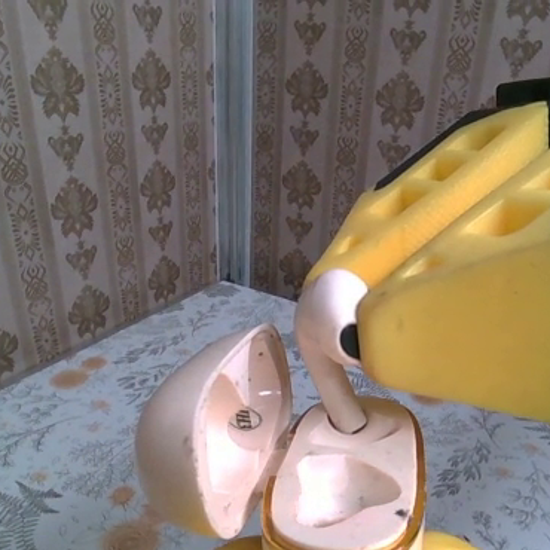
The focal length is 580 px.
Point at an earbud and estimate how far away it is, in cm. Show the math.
Position in the image: (330, 320)
Opposite edges: (328, 418), (332, 270)
Size in the image = √((332 - 328)² + (418 - 270)²) = 148 px
Real size ≈ 2.5 cm
Depth = focal length × real size / size in the image = 580 × 2.5 / 148 = 9.8 cm
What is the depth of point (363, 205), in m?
0.122
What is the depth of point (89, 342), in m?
0.752
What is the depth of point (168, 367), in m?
0.692
